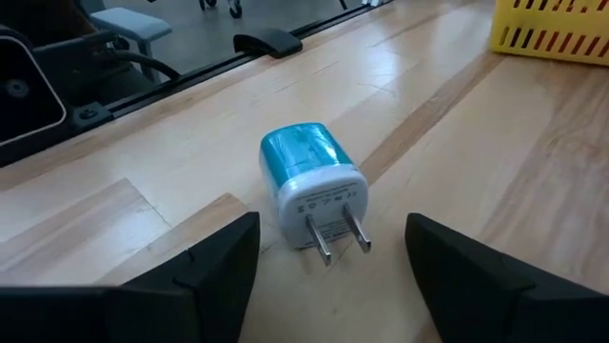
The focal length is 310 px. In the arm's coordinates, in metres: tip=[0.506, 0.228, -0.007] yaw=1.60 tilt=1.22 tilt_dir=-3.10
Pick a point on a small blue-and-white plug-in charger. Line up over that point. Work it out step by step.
Small blue-and-white plug-in charger: at (309, 181)
Where the gripper would land: (334, 225)
Gap right in the picture ≈ -0.008 m
Gap up in the picture ≈ -0.004 m
Picture right, in the arm's axes = (cos(yaw), sin(yaw)) = (cos(1.60), sin(1.60)) = (-0.029, 1.000)
Picture up, in the arm's axes = (-sin(yaw), cos(yaw)) = (-1.000, -0.029)
Move = gap right × picture right + gap up × picture up = -0.008 × (-0.029, 1.000) + (-0.004) × (-1.000, -0.029) = (0.004, -0.008) m
Target = tip + move = (0.506, 0.228) + (0.004, -0.008) = (0.510, 0.220) m
Distance to move = √(0.004² + (-0.008)²) = 0.009 m
Already lined up (within 0.02 m)? 0.009 < 0.02, so yes
